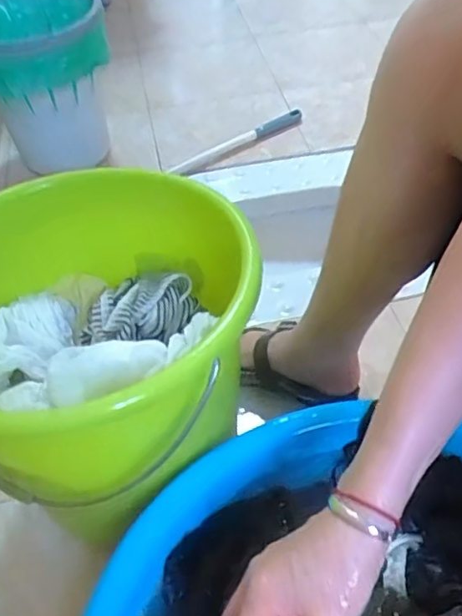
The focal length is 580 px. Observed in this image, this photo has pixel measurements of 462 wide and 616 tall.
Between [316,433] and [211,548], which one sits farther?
[316,433]

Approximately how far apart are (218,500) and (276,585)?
174 millimetres

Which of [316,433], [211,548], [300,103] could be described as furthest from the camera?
[300,103]

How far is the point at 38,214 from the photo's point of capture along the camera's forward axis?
0.599m

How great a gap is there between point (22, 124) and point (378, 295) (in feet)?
2.480

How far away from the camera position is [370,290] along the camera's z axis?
22.48 inches

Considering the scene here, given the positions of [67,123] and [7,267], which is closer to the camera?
[7,267]

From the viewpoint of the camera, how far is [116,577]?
0.457 m

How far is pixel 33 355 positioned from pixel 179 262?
19.1 cm

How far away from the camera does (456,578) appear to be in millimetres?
425

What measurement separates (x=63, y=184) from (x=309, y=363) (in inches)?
13.11

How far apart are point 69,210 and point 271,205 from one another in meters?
0.571

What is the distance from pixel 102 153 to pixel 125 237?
1.989ft

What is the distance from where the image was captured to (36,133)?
1.068 metres

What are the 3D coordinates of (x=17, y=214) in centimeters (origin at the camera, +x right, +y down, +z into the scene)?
(-21.1, -9.2, 59.0)

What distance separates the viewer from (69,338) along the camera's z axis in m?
0.619

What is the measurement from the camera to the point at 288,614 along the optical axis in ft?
1.103

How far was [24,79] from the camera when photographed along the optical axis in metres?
1.014

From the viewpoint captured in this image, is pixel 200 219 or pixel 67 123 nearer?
pixel 200 219

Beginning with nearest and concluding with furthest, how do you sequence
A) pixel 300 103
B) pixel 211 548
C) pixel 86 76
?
pixel 211 548 < pixel 86 76 < pixel 300 103

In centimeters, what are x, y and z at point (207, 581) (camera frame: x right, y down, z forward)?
(-1.9, 22.6, 46.2)

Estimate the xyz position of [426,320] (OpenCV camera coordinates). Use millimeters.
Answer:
(125, 8, 364)

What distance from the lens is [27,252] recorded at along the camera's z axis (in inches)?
24.71
